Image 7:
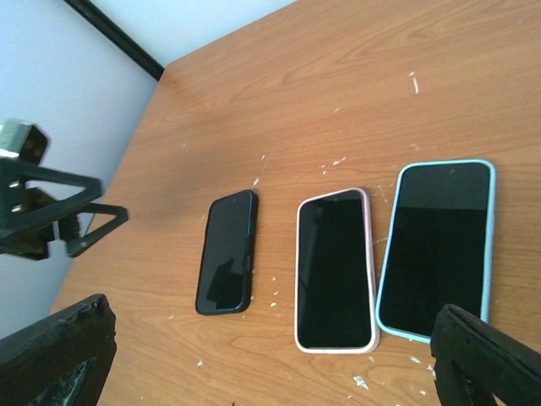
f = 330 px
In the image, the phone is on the right.
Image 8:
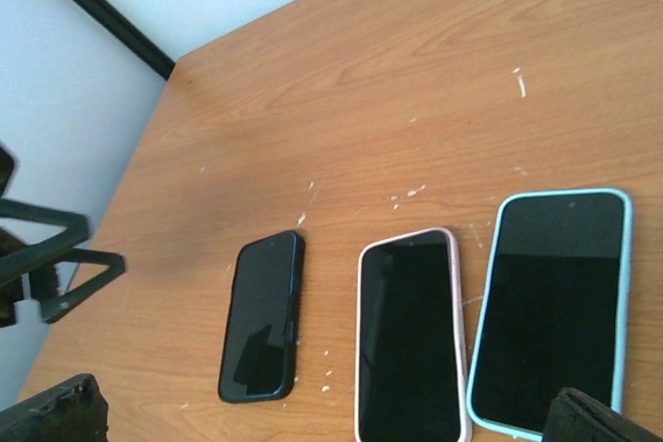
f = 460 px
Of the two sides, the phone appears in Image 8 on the right.
